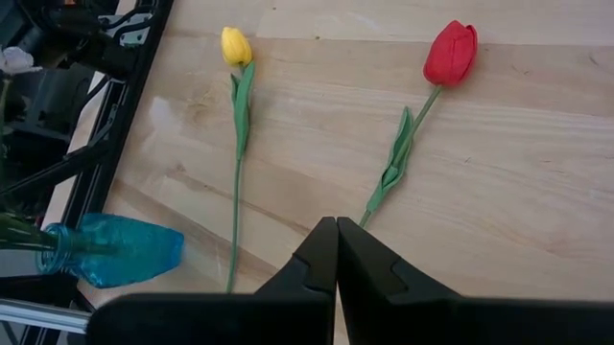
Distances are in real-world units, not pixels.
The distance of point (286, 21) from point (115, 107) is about 31.0 centimeters.
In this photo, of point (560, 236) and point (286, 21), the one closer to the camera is point (560, 236).
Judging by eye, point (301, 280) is 6.2 centimeters from the camera.
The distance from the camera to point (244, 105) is 33.8 centimeters.
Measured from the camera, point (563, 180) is 20.0 centimeters away.
